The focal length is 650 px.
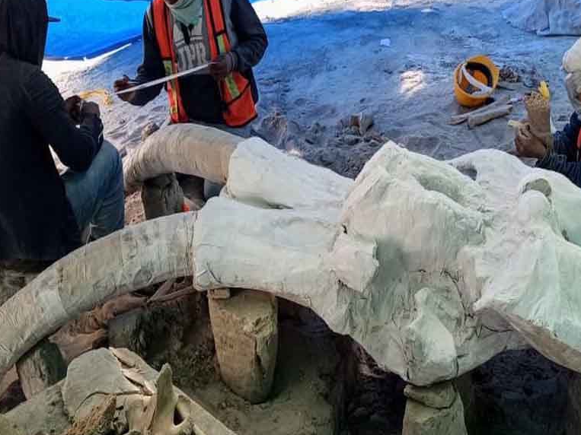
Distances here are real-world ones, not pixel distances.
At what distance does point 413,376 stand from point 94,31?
292 inches

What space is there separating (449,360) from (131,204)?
9.88 ft

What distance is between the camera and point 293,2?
1041cm

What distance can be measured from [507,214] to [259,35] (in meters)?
2.09

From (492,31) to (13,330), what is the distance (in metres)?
6.97

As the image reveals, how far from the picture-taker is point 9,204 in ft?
9.13

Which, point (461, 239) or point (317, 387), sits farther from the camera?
point (317, 387)

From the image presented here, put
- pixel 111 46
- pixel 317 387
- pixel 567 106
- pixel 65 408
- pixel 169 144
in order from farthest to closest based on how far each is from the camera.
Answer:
pixel 111 46 → pixel 567 106 → pixel 169 144 → pixel 317 387 → pixel 65 408

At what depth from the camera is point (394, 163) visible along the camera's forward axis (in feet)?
8.33

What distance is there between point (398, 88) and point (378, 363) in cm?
459

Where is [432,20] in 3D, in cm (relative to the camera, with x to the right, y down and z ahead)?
(185, -256, 841)

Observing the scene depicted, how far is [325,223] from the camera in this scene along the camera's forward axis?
104 inches

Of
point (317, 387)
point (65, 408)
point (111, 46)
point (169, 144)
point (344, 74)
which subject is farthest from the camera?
point (111, 46)

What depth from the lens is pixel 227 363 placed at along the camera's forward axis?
2826mm

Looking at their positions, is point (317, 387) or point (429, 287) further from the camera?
point (317, 387)

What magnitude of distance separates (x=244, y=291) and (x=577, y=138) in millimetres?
2013

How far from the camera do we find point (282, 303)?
3.42 metres

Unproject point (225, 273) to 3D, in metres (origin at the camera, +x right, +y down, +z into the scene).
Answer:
(-0.26, 0.22, 2.58)

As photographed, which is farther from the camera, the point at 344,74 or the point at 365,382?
the point at 344,74

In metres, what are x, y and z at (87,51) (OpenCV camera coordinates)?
(-2.64, -2.17, 8.48)

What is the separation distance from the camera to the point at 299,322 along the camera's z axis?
332 cm

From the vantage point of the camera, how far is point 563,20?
7.53m

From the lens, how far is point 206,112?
13.2ft
